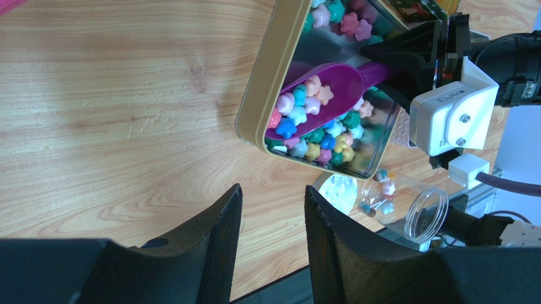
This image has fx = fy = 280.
Please tell me the depth of the spot at x=401, y=86 as seen from the camera. [millimetres]

About 289mm.

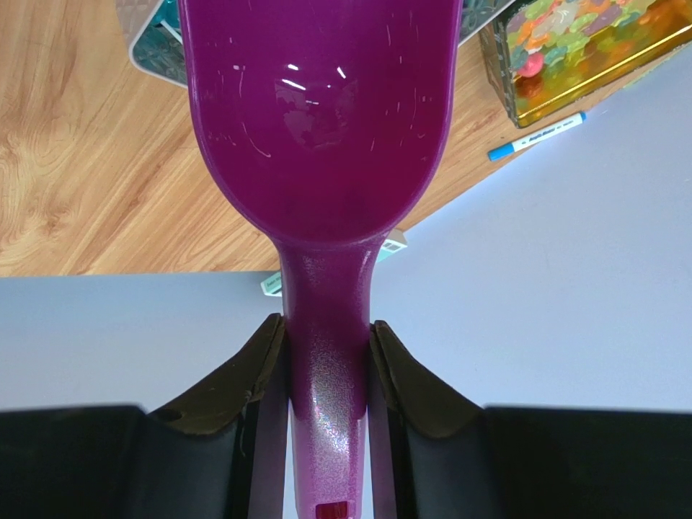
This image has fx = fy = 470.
Please tell me the depth of the spot at x=92, y=342 as seen from the camera. [millimetres]

About 531mm.

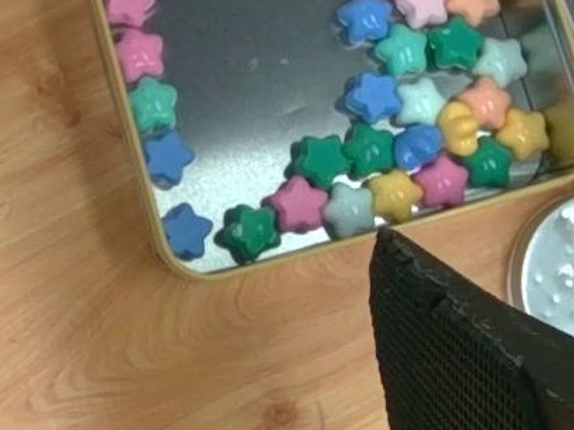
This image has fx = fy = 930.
Please tell me the depth of the spot at x=304, y=181 as seen from the camera. [millimetres]

About 403mm.

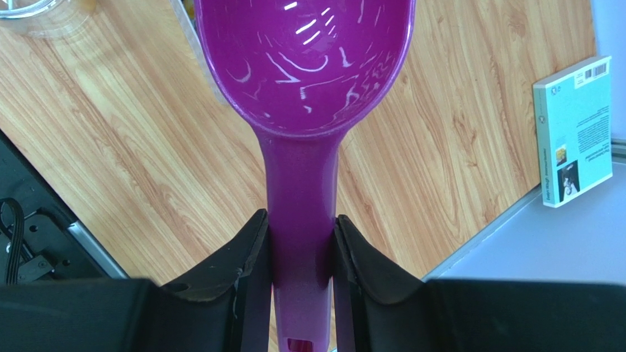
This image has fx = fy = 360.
Please tell me the depth of the spot at x=204, y=89 as seen from the camera. [millimetres]

About 342mm.

